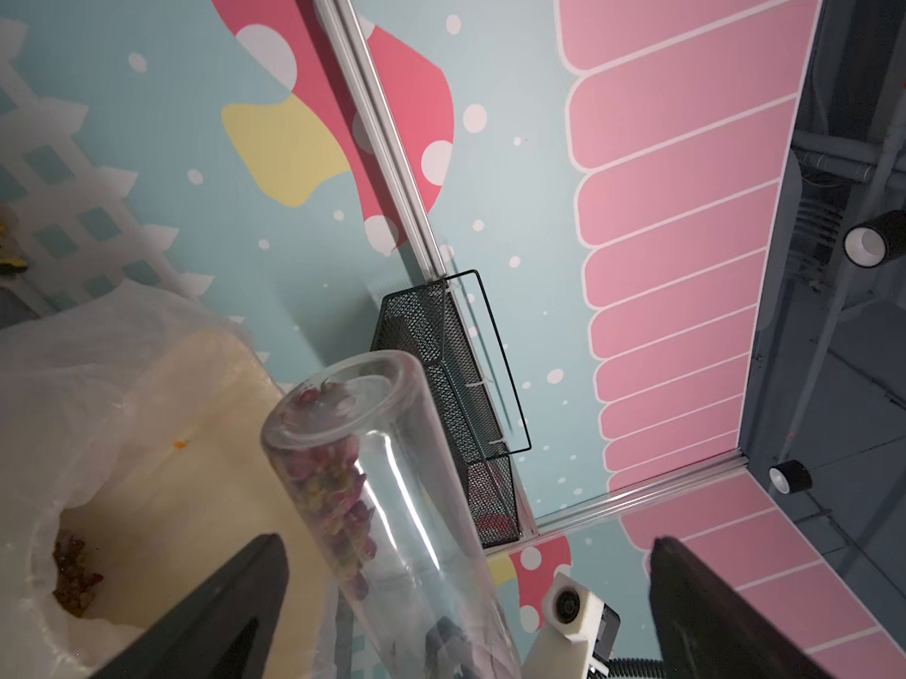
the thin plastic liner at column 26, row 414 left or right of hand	left
